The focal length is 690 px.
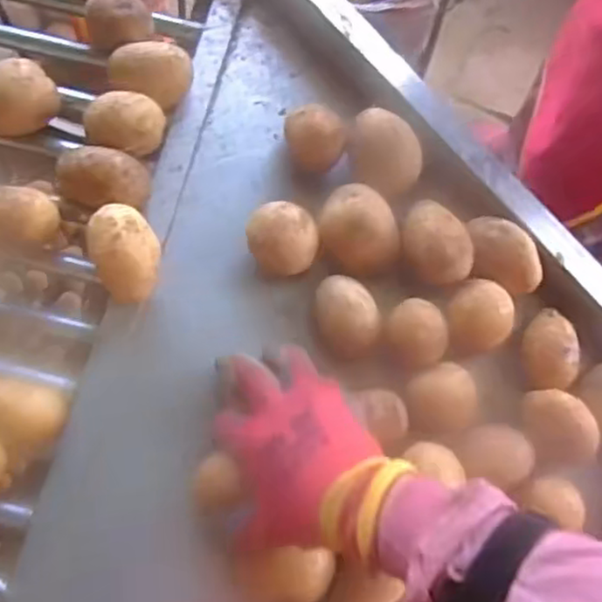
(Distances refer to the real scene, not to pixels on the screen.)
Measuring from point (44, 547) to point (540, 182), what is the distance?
719 millimetres

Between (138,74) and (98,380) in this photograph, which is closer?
(98,380)

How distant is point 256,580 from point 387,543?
0.127m

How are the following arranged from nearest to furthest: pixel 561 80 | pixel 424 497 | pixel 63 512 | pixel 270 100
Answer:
1. pixel 424 497
2. pixel 63 512
3. pixel 270 100
4. pixel 561 80

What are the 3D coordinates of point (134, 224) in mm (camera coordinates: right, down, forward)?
(-119, -55, 487)

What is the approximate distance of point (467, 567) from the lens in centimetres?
34.0

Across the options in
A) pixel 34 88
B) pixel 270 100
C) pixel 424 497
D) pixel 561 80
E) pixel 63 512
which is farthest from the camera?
pixel 561 80

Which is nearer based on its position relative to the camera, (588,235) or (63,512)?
(63,512)

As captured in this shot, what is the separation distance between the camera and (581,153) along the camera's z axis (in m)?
0.852

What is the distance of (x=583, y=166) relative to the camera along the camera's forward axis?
0.857m

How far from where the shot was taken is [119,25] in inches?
21.55

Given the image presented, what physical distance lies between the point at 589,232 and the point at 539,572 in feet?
2.317

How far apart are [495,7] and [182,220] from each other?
56.27 inches

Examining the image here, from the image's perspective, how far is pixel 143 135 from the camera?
0.527m

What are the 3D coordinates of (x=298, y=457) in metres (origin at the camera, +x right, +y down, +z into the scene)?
(-0.003, 0.093, 0.412)

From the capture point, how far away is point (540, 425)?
49.9 cm

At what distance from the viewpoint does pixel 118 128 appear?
519 mm

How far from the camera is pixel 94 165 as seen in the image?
50.1cm

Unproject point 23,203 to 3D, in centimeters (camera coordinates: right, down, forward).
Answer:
(-19.7, -6.9, 47.7)

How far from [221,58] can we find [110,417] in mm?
318

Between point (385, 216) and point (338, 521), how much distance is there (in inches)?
9.26

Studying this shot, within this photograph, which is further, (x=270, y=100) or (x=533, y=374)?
(x=270, y=100)

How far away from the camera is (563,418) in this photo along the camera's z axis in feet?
1.622
